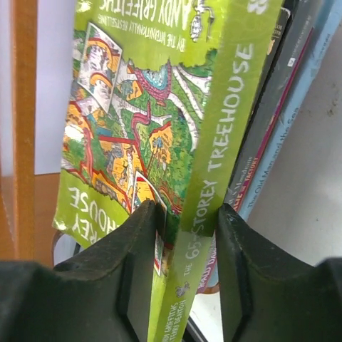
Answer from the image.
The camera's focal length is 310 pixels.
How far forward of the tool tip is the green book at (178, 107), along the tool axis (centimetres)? about 0.9 cm
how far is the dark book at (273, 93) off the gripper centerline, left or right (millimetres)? right by 41 mm
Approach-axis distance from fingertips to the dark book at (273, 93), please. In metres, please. about 0.039 m
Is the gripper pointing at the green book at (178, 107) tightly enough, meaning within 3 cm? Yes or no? no
